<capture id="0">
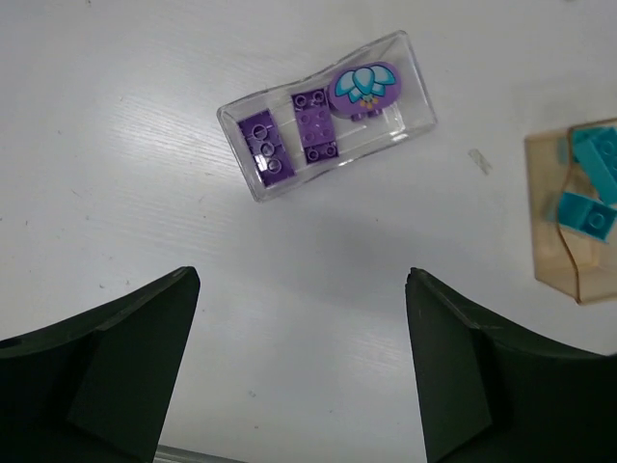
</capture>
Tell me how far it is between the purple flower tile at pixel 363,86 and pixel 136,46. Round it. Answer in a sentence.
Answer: As the crow flies, the purple flower tile at pixel 363,86 to pixel 136,46 is 21 cm.
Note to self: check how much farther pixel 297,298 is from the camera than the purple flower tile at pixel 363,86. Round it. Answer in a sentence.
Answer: The additional distance from the camera to pixel 297,298, beyond the purple flower tile at pixel 363,86, is 7 cm.
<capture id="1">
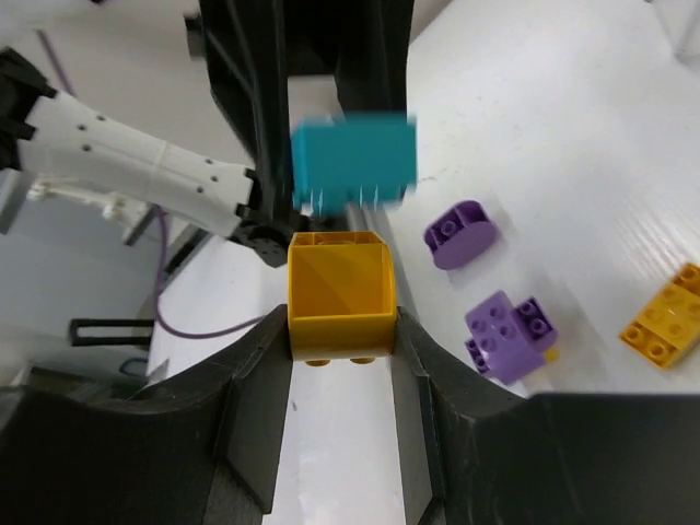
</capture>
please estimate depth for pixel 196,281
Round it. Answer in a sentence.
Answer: The estimated depth of pixel 196,281 from the camera is 89 cm.
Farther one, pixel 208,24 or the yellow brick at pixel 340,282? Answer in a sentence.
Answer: From the camera's viewpoint, the farther of pixel 208,24 and the yellow brick at pixel 340,282 is pixel 208,24.
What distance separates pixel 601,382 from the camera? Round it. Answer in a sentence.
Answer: In camera coordinates, pixel 601,382 has a depth of 29 cm.
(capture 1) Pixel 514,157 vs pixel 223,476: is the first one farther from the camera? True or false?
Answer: true
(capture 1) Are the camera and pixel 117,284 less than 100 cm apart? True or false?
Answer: false
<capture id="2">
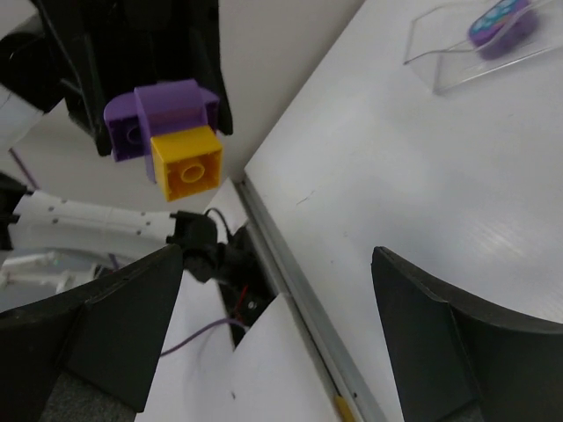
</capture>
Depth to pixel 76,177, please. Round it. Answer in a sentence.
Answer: The range from the camera to pixel 76,177 is 70 cm.
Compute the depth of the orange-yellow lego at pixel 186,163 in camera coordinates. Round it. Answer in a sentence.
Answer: Looking through the camera, the orange-yellow lego at pixel 186,163 is about 17 cm away.
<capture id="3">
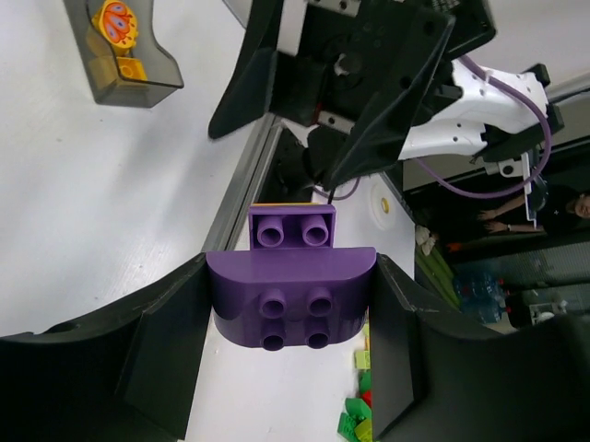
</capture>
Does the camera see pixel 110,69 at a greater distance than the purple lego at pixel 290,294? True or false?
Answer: true
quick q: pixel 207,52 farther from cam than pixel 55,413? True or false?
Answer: true
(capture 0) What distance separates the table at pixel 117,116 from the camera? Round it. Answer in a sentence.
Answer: From where the picture was taken, the table at pixel 117,116 is about 35 cm away.
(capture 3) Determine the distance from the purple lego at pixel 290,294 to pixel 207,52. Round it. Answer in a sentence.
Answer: The 3D distance between the purple lego at pixel 290,294 and pixel 207,52 comes to 55 cm.
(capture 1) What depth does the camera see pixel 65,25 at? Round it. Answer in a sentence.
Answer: Relative to the camera, pixel 65,25 sits at a depth of 56 cm.
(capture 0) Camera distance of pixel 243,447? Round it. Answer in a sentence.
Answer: The distance from the camera to pixel 243,447 comes out to 42 cm.
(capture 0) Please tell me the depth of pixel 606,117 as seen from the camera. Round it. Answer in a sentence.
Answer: Relative to the camera, pixel 606,117 sits at a depth of 38 cm.
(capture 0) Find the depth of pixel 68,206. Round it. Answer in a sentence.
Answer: Seen from the camera, pixel 68,206 lies at a depth of 36 cm.
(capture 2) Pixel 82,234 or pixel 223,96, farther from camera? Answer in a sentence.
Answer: Depth comparison of pixel 82,234 and pixel 223,96: the farther is pixel 82,234.
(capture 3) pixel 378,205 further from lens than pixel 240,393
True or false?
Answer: true
